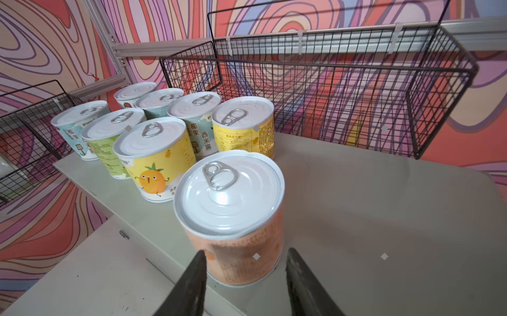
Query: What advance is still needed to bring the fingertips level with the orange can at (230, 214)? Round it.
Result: 2 centimeters
